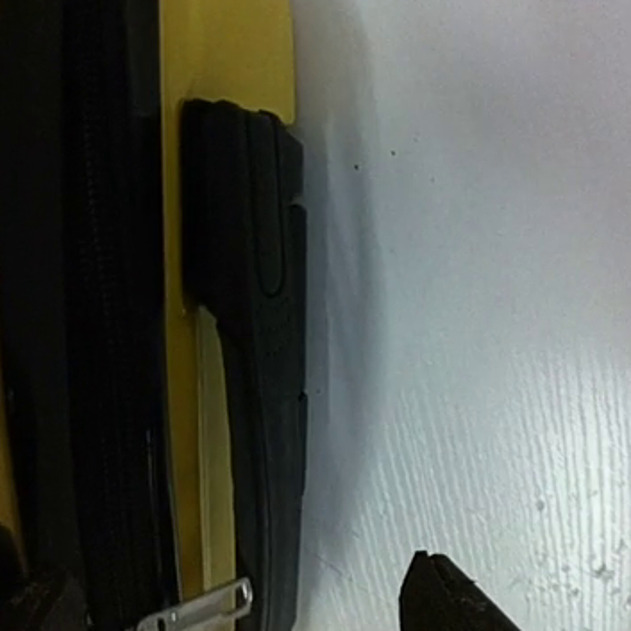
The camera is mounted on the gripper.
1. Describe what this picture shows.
A close-up of a black and yellow case with a black handle and a zipper, next to a pale, wood-grained surface.
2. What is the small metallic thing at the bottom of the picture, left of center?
A metal zipper pull
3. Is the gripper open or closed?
It isn't clear, because only a dark tip at the bottom edge can be made out.
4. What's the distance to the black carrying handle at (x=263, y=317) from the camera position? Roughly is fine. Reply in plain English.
Around 0.16 m.
